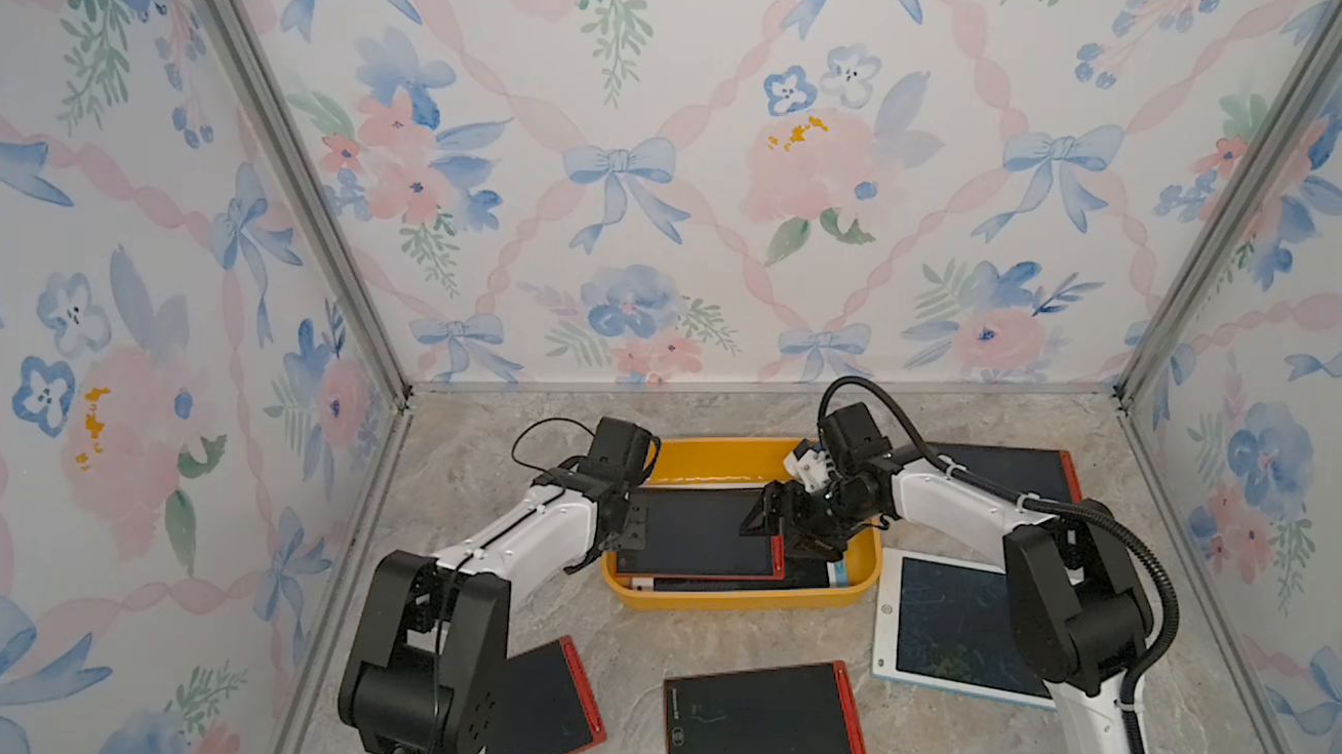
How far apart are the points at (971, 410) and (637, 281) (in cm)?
55.4
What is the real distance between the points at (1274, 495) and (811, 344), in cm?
64.6
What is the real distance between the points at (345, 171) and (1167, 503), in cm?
123.6
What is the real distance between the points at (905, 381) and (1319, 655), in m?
0.652
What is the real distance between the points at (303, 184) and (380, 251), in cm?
13.4
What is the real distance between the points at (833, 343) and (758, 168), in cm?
31.7
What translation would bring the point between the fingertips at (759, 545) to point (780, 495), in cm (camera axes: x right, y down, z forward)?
2.2, -6.7, -6.1
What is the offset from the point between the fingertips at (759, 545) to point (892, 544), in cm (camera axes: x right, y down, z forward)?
18.3, 0.3, 4.2
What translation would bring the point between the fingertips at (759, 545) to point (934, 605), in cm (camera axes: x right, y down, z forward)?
22.2, 7.5, -2.3
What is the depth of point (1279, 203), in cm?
94.6
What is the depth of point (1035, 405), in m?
1.214
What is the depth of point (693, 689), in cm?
92.2
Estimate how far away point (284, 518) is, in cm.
95.3
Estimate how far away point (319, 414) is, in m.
1.048
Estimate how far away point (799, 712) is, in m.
0.898
